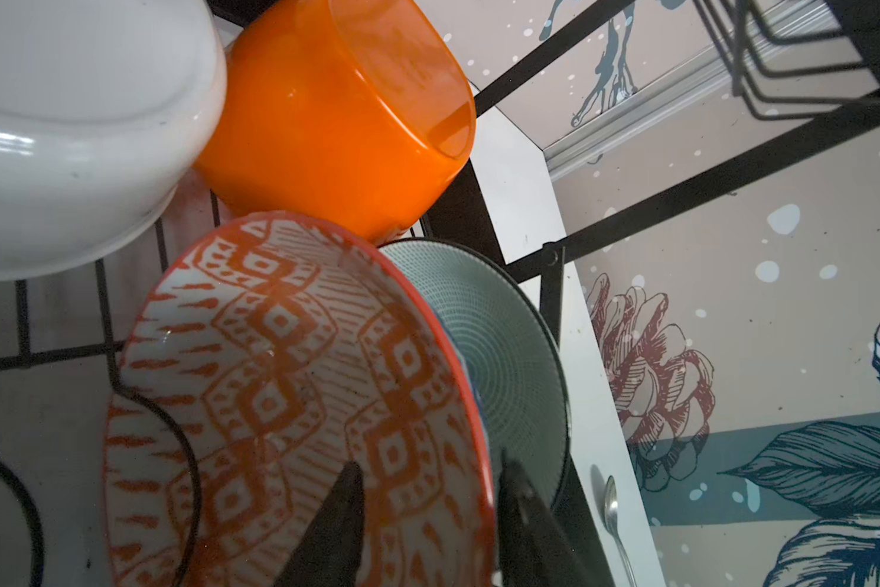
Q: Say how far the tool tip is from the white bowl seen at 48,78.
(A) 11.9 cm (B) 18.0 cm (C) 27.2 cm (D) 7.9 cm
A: (A)
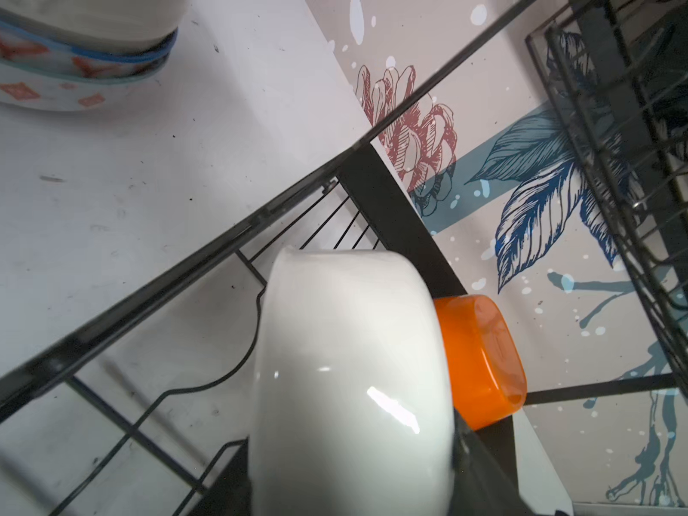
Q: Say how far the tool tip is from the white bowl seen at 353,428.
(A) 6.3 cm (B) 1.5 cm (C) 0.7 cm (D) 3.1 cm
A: (D)
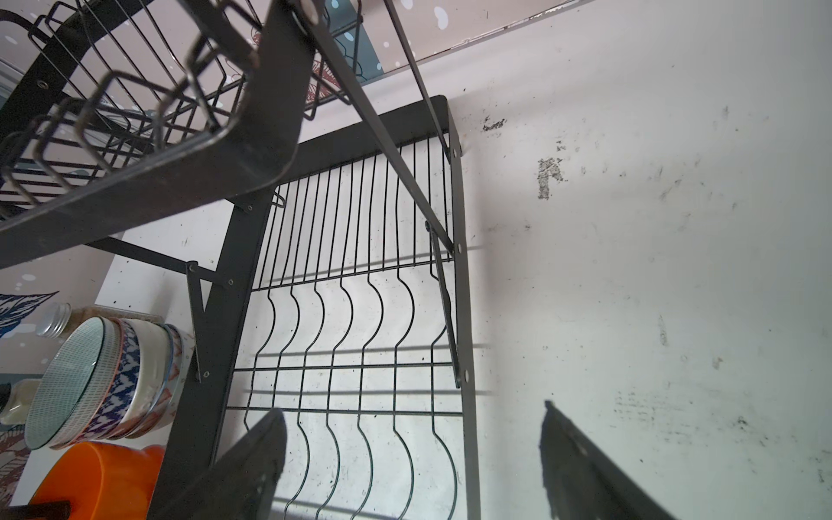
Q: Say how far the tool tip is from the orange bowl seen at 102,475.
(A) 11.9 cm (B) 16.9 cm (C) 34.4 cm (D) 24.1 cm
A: (C)
